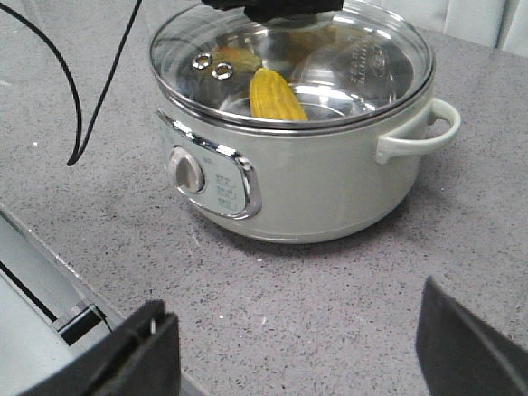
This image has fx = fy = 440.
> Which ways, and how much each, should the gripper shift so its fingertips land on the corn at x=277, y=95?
Roughly 1.4 centimeters to the left, 2.2 centimeters up and 32.8 centimeters forward.
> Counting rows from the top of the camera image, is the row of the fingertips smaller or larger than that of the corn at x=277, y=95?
The row number is larger for the fingertips.
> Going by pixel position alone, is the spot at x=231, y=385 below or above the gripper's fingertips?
In the shot, the spot at x=231, y=385 is below the gripper's fingertips.
